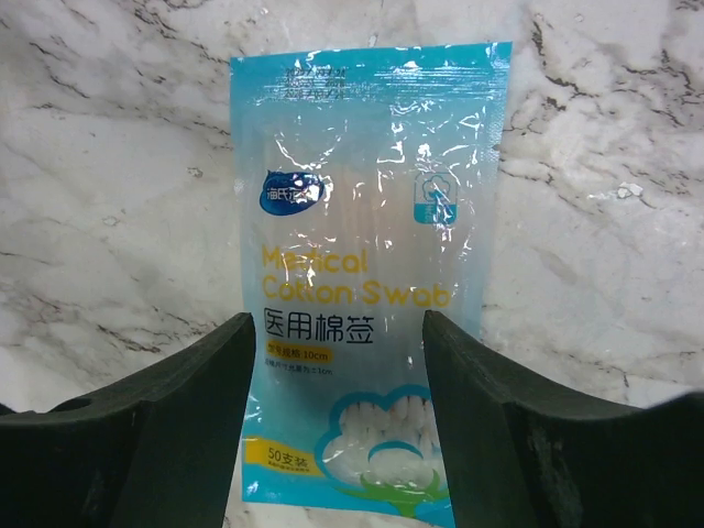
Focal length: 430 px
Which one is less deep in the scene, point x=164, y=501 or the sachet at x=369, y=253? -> Point x=164, y=501
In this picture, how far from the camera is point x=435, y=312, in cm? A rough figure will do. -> ~14 centimetres
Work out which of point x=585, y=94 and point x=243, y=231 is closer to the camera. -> Point x=585, y=94
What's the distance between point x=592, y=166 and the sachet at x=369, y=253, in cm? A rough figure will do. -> ~8 centimetres
